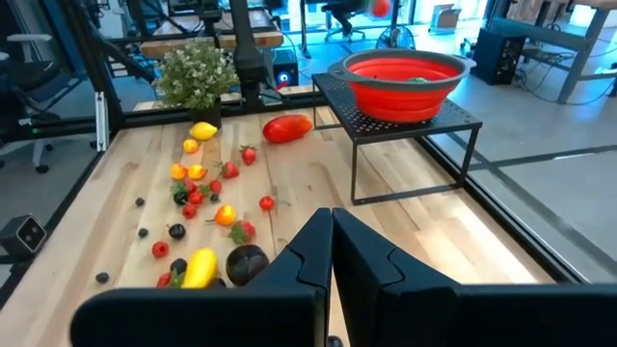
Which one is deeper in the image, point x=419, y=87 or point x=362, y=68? Point x=362, y=68
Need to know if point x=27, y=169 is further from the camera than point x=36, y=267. Yes
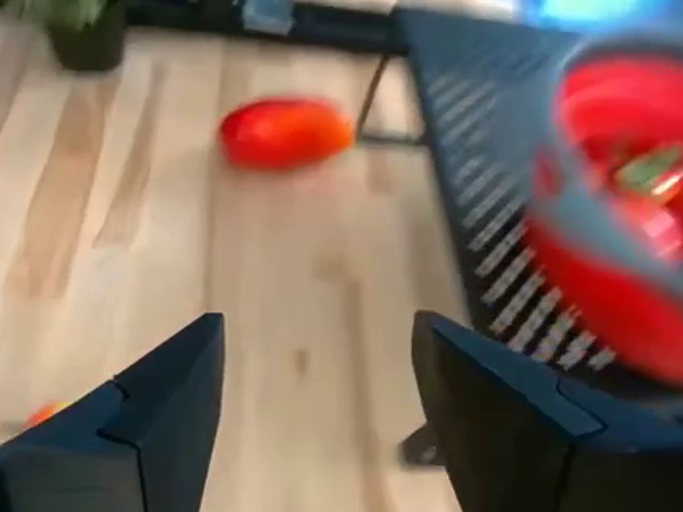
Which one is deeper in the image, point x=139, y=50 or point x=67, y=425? Point x=139, y=50
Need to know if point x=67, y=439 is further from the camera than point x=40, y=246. No
